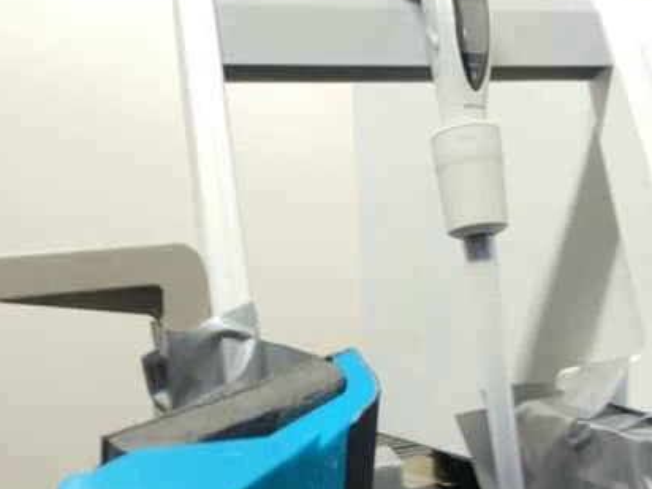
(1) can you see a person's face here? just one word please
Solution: no
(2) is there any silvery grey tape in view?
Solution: yes, there is.
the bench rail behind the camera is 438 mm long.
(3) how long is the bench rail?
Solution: the bench rail is 438 mm long.
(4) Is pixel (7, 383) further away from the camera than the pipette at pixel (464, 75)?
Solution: Yes
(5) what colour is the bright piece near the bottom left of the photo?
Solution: it's bright blue.
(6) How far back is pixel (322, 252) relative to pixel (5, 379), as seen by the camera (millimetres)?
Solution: 184 mm
